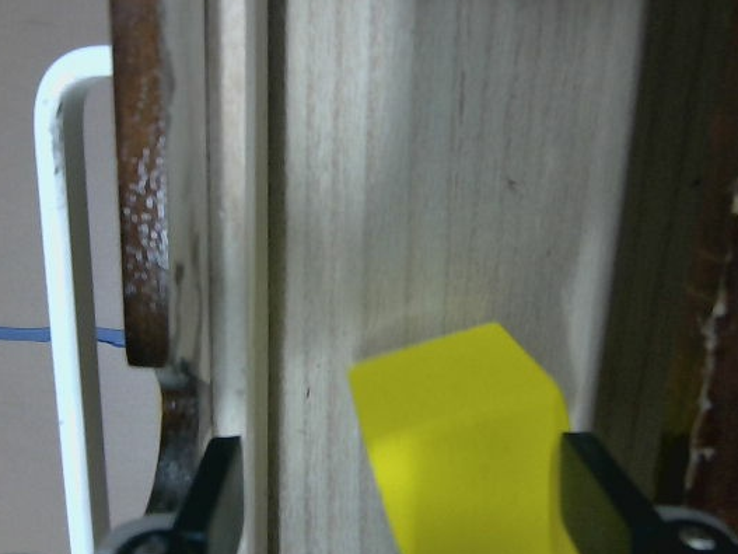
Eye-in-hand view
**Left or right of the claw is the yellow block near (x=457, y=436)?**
Right

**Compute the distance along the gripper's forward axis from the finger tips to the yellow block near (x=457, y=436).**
About 9 mm

